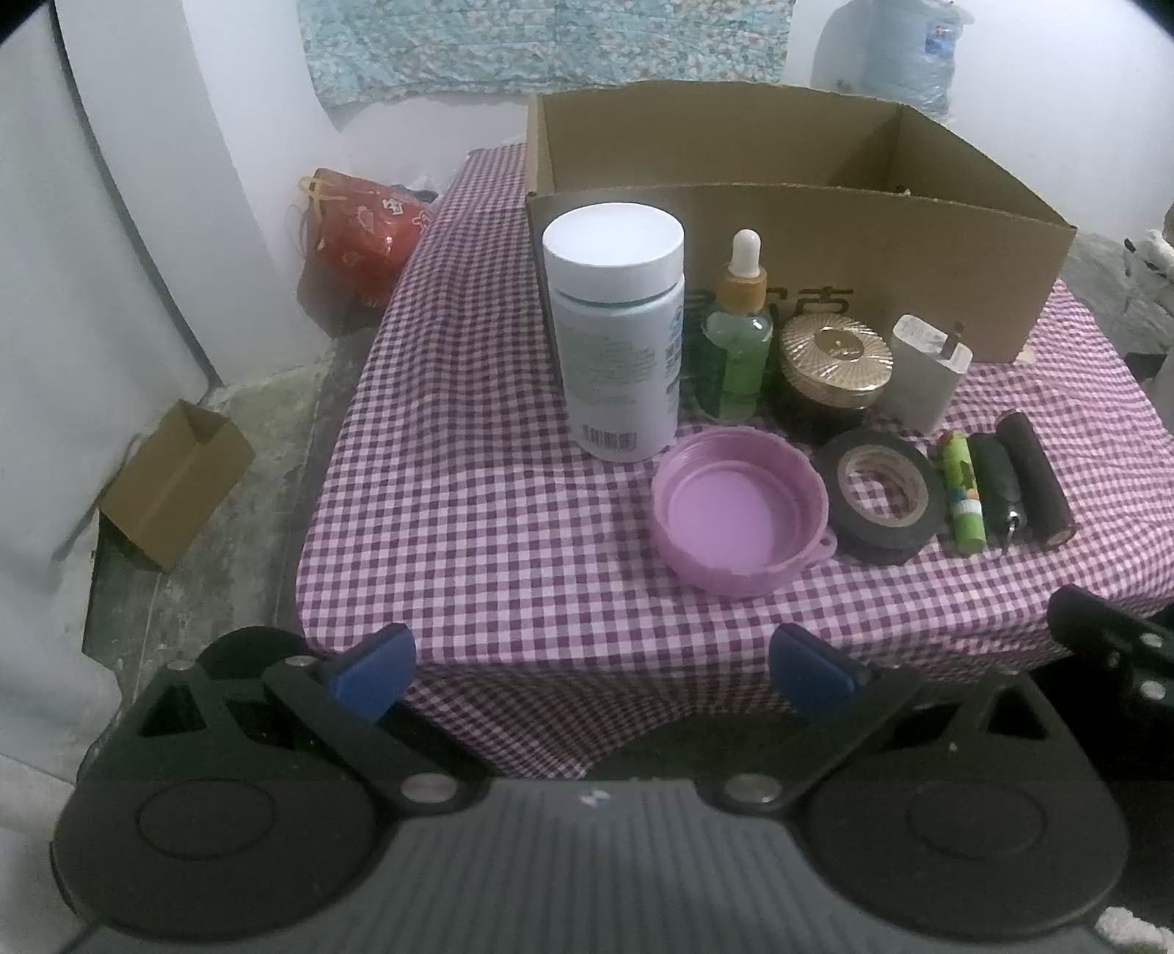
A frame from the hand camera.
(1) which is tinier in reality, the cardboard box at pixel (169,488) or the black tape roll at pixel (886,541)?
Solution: The black tape roll.
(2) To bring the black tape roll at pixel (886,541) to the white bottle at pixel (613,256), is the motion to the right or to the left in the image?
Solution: Left.
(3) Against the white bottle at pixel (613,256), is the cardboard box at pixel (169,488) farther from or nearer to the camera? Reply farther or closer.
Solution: Farther.
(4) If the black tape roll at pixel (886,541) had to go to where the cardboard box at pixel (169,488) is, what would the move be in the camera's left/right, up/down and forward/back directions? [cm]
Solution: Left: 93.4 cm / up: 4.7 cm / forward: 62.4 cm.
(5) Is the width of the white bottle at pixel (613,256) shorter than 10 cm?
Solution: Yes.
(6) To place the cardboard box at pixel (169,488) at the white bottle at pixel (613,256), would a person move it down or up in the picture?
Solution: Up.
